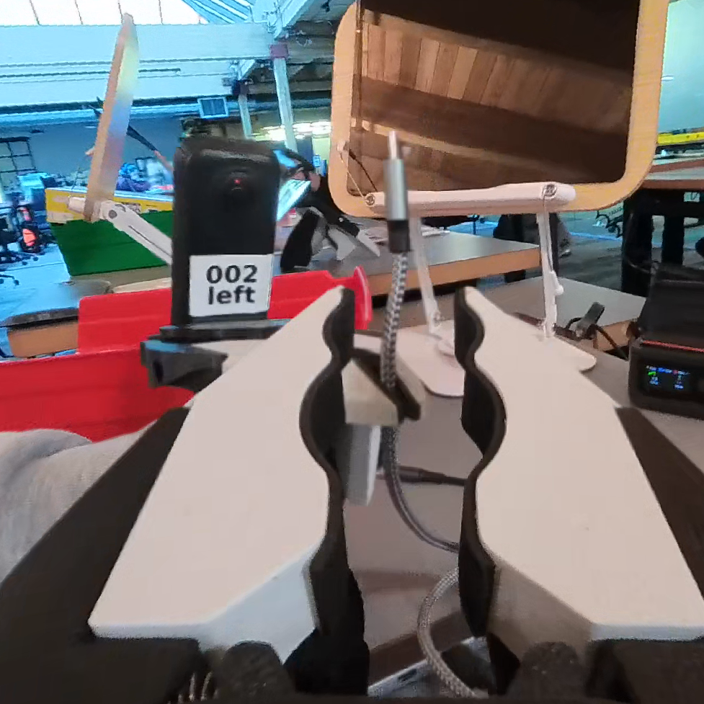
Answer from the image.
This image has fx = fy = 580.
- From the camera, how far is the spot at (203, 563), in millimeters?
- Roughly 73 millimeters.
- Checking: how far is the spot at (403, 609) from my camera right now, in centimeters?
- Roughly 27.9 centimeters.
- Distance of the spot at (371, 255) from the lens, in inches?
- Roughly 37.7 inches.
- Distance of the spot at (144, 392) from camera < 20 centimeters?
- No.
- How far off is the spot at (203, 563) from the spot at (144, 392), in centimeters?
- Roughly 35.8 centimeters.
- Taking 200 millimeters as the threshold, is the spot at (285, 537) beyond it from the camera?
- No.
